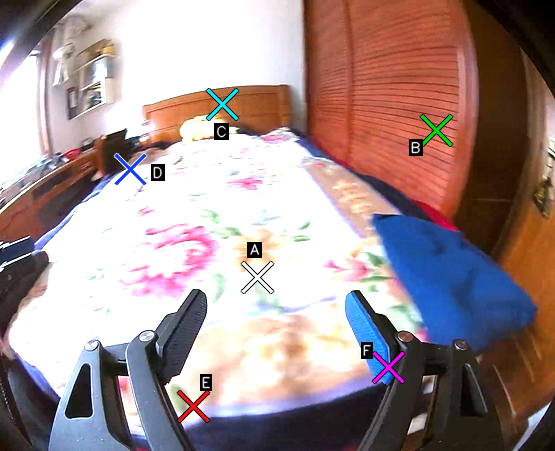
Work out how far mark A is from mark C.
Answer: Roughly 188.7 cm
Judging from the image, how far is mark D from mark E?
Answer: Roughly 113.3 cm
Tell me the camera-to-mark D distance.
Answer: Roughly 89.0 cm
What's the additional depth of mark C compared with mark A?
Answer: Roughly 134.5 cm
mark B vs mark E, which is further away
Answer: Mark B
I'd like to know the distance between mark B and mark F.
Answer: Roughly 61.6 cm
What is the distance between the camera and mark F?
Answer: Roughly 5.8 cm
